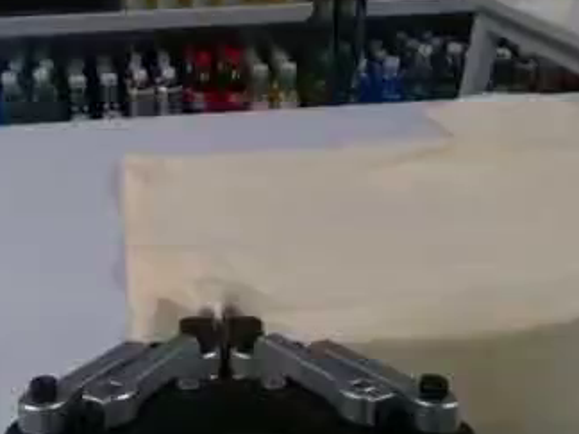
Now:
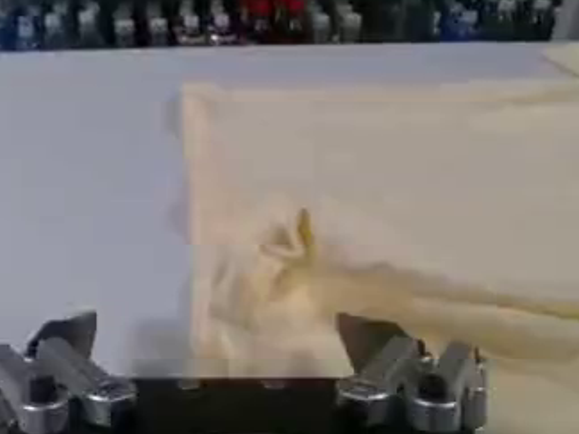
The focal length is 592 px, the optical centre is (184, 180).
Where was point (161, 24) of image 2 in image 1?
[112, 78]
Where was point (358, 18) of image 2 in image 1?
[292, 67]
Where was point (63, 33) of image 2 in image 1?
[19, 90]
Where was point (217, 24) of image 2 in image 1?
[164, 76]
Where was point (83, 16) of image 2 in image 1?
[37, 73]
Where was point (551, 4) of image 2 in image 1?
[463, 48]
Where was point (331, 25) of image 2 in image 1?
[270, 74]
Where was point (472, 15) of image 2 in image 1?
[395, 60]
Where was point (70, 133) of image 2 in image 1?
[28, 203]
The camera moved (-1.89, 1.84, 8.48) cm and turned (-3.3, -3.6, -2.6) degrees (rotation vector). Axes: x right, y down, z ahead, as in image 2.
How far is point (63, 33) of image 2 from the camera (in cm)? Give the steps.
In image 1: (19, 90)
Lens distortion: small
With the camera's turn undone = (19, 90) rotated by (3.3, 3.6, 2.6) degrees = (62, 50)
Parallax in y = 50 − 33 = 17 px
Pixels from centre = 50 − 180 = -130 px
Depth = (focal length × move down − pixels from centre × move ahead) / parallax = (592 × 1.84 − (-130) × 8.48) / 17 = (1089.28 − (-1102.4)) / 17 = 2191.68 / 17 = 128.9 cm
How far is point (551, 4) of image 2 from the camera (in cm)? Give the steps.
In image 1: (463, 48)
Lens distortion: small
With the camera's turn undone = (463, 48) rotated by (3.3, 3.6, 2.6) degrees = (521, 21)
Parallax in x = 521 − 551 = -30 px
Pixels from centre = 521 − 184 = 337 px
Depth = (focal length × move right − pixels from centre × move ahead) / parallax = (592 × (-1.89) − 337 × 8.48) / (-30) = (-1118.88 − 2857.76) / (-30) = -3976.64 / (-30) = 132.6 cm
